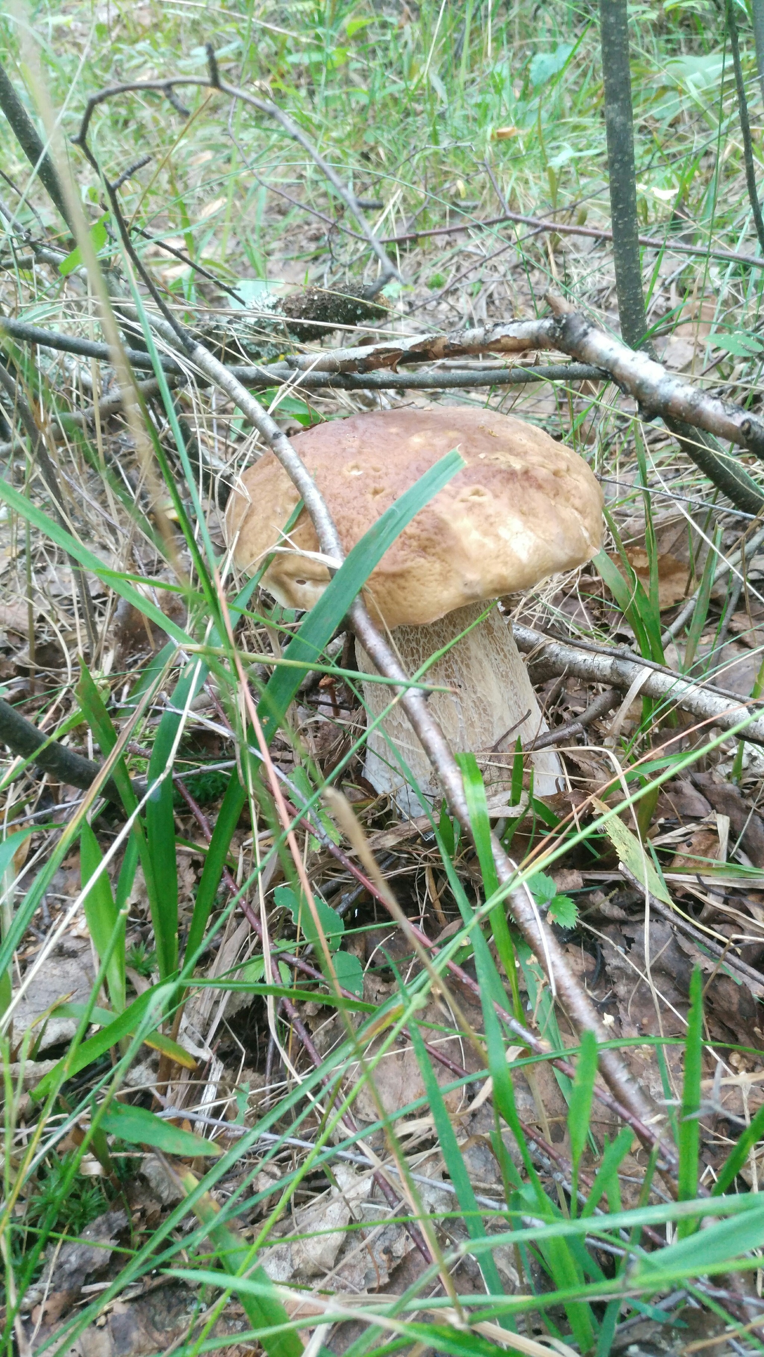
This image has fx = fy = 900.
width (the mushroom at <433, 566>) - 6.0 in.
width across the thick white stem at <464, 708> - 3.3 in.
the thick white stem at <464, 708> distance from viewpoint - 14.8 in.
